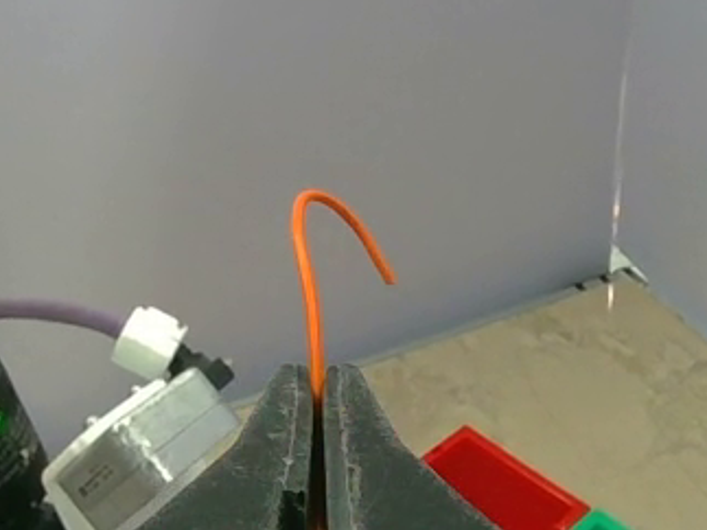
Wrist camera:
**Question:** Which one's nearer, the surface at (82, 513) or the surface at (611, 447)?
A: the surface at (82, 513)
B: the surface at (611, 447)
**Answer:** A

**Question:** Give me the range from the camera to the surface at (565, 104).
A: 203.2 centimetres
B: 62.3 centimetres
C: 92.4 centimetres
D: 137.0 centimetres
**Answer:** C

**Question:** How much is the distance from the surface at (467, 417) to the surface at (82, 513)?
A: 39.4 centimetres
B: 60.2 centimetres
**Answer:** B

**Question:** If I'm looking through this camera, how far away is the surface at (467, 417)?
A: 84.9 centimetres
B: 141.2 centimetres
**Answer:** A

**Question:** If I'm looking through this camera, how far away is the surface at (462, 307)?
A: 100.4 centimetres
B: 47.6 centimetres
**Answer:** A

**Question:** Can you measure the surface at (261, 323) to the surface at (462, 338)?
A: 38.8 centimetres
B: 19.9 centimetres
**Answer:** B

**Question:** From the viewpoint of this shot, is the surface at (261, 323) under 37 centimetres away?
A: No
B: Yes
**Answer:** A

